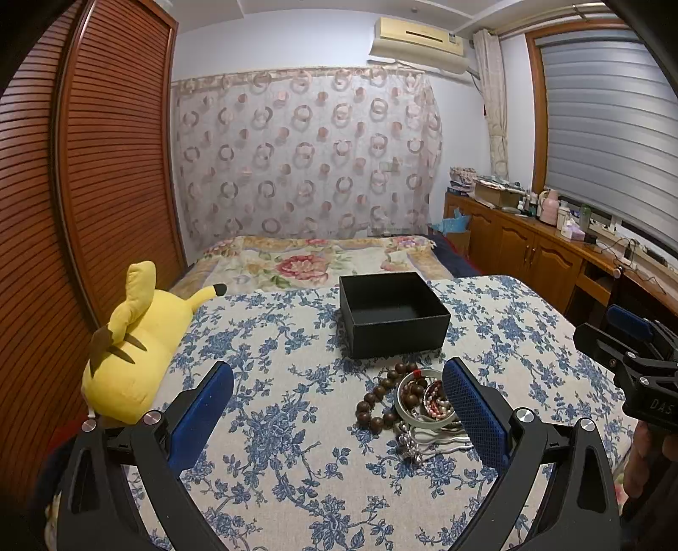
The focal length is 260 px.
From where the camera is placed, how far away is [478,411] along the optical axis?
0.07 metres

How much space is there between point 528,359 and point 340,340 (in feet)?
0.93

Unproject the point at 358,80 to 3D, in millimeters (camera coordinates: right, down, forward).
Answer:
(164, -1710, 1644)

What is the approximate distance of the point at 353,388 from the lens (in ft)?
0.93

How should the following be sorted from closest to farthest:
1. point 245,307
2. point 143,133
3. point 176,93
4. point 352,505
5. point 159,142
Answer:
point 352,505, point 245,307, point 143,133, point 159,142, point 176,93

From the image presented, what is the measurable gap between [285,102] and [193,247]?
1502 millimetres

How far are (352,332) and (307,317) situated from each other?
126 millimetres

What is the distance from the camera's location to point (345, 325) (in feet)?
1.17

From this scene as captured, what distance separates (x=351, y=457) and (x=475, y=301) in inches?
14.33

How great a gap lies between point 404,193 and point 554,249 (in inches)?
54.14

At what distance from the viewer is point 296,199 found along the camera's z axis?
2.08 m

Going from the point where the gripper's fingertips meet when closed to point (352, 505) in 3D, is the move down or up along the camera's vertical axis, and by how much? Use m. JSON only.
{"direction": "down", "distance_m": 0.147}

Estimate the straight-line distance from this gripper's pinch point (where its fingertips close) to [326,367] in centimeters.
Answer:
19.4

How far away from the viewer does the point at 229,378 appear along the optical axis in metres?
0.10

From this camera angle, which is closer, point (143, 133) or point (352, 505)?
point (352, 505)

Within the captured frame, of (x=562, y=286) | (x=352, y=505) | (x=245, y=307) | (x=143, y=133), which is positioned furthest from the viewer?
(x=562, y=286)

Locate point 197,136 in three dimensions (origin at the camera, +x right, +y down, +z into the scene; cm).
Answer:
(-117.0, -126.0, 165.9)

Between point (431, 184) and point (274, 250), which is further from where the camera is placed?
point (431, 184)

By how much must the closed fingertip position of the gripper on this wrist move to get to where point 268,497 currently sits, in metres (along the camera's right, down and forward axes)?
(-0.060, 0.146, 0.035)

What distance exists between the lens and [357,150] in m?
1.95

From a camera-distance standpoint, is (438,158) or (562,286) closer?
(562,286)

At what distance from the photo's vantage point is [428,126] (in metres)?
1.86

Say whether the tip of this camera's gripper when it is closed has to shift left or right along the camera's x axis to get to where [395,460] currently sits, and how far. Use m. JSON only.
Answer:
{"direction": "right", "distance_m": 0.053}

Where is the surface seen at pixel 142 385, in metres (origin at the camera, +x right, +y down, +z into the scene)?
(-0.394, 0.196, 0.387)

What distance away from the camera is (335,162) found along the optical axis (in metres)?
1.98

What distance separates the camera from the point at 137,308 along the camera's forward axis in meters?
0.47

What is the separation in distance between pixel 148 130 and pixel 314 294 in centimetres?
108.9
